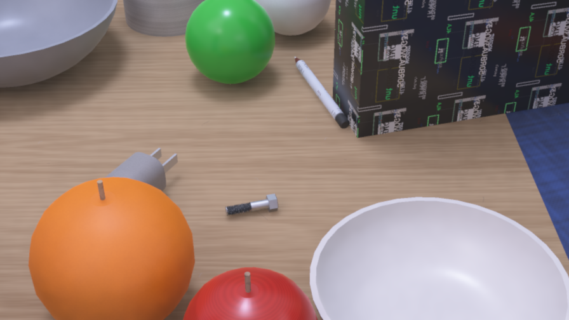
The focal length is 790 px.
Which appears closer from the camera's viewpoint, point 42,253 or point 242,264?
point 42,253

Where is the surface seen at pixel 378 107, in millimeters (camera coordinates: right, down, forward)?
(63, -35, 531)

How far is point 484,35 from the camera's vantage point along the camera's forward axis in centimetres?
52.0

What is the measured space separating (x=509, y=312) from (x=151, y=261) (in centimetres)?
18.3

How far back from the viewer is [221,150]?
53.2 centimetres

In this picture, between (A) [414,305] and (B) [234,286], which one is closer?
(B) [234,286]

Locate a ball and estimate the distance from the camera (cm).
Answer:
[230,39], 55.6 cm

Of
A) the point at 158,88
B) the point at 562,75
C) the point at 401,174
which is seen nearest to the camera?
the point at 401,174

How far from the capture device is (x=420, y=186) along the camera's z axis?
0.499m

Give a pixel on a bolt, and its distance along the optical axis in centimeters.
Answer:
(254, 206), 47.4 centimeters

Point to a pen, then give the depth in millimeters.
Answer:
[322,94], 575 millimeters

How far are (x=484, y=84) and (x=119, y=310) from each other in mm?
305

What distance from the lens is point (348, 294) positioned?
41.0 cm

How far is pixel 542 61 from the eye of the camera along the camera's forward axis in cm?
54.6

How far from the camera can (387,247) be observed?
0.433 metres

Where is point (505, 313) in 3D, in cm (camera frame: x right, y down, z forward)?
(11.3, 7.8, 40.4)

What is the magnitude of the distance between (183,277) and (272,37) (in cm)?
24.8

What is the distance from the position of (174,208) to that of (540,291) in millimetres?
187

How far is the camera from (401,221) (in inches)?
17.15

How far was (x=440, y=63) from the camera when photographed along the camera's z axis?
1.718 ft
